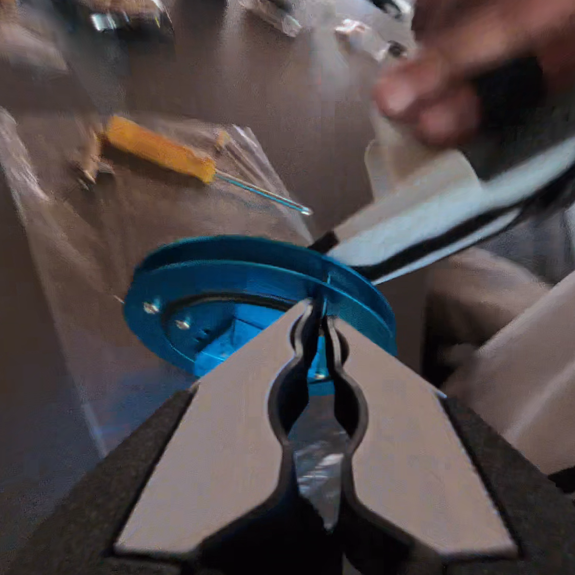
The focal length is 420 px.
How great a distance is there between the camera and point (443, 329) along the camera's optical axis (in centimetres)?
50.5

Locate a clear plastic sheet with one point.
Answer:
(75, 239)

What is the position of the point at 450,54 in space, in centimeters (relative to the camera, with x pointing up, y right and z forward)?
(7.9, 5.9, 15.8)

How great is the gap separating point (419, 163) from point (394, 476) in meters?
0.119

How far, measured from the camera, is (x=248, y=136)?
36.3 centimetres

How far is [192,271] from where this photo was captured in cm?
14.4

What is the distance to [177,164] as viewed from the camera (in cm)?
30.9

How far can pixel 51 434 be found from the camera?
0.639 ft

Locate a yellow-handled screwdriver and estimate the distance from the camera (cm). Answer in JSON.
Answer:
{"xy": [159, 150], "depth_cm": 30.4}

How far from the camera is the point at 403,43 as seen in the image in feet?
1.875

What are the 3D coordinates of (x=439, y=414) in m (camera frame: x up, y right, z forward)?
(-0.027, 0.033, 0.083)

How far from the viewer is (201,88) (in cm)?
37.4

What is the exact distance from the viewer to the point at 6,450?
0.186 meters
